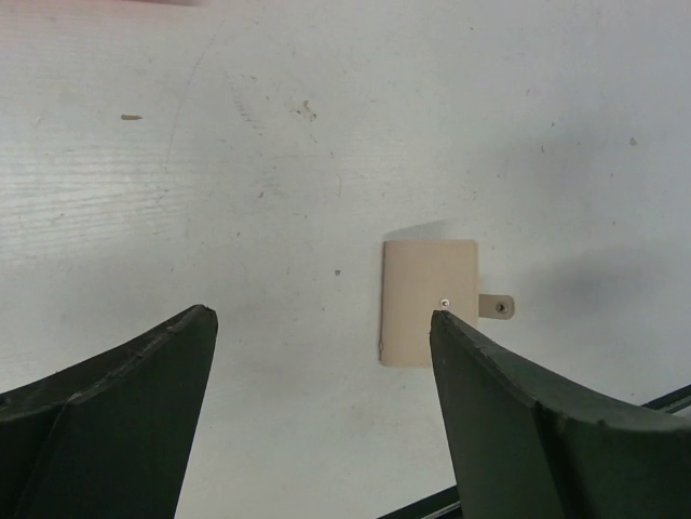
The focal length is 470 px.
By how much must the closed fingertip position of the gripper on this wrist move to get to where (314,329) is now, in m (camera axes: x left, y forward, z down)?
(0.017, 0.223, 0.037)

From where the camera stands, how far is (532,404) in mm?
75

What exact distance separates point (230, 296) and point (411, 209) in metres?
0.172

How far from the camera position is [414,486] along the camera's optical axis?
0.425 m

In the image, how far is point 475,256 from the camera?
382 mm

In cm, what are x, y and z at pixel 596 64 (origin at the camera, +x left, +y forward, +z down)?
(-27.0, 50.6, -21.0)

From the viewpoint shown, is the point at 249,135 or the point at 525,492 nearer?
the point at 525,492

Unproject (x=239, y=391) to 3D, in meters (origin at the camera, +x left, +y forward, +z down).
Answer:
(0.080, 0.347, 0.099)

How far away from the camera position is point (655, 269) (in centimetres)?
57.2

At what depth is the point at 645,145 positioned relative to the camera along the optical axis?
54.9 cm

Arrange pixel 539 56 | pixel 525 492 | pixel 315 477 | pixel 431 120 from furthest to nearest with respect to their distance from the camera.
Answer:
pixel 539 56, pixel 431 120, pixel 315 477, pixel 525 492

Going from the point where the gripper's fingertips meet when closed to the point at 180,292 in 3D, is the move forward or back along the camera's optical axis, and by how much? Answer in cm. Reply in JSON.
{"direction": "forward", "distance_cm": 17.6}

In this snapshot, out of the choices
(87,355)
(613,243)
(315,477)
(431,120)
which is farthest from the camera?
(613,243)

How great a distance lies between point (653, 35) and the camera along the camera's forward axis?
547 mm

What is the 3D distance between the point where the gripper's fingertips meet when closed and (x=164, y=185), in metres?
0.215

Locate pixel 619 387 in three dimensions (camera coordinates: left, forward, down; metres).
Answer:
(-0.324, 0.554, 0.152)

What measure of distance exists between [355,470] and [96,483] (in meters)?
0.353

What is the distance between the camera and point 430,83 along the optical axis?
16.15 inches

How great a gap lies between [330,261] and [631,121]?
40.6 centimetres

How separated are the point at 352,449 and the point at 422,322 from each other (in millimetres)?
124

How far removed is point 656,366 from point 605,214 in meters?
0.217

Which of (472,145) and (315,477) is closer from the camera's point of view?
(315,477)

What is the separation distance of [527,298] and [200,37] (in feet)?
1.241

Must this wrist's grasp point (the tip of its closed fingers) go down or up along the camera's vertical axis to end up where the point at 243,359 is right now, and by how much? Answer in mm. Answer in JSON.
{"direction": "down", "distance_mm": 56}

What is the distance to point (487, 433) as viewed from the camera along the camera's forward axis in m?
0.093

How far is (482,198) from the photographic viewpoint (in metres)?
0.443

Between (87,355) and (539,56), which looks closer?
(87,355)
